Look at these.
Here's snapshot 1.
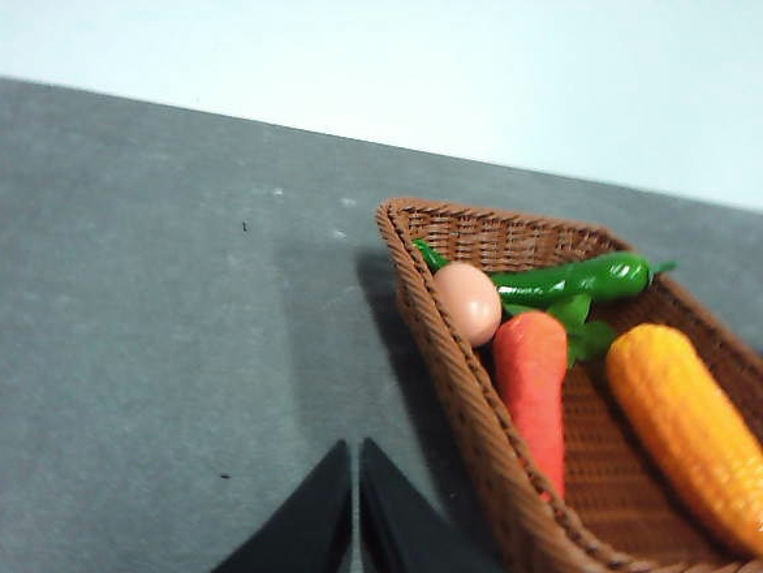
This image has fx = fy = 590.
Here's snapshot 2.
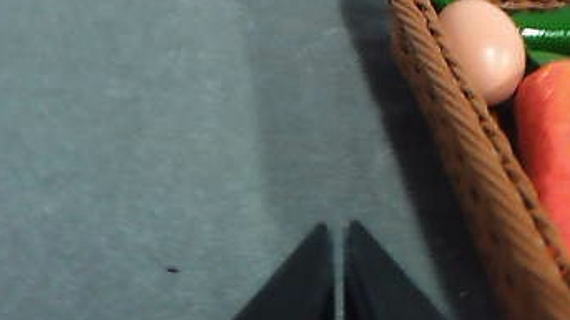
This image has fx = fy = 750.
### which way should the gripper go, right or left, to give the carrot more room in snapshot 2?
left

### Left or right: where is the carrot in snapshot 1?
right

